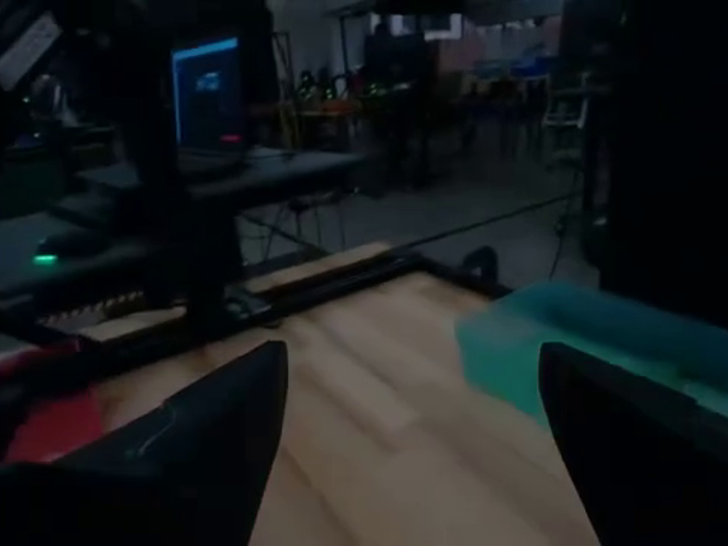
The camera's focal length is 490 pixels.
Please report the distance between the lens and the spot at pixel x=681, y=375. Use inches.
Approx. 20.1 in.

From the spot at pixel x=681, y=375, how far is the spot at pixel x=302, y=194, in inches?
Approx. 31.6 in.

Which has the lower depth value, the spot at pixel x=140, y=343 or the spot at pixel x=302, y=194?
The spot at pixel x=140, y=343.

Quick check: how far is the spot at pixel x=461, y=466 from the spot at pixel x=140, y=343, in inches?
Approx. 18.0 in.

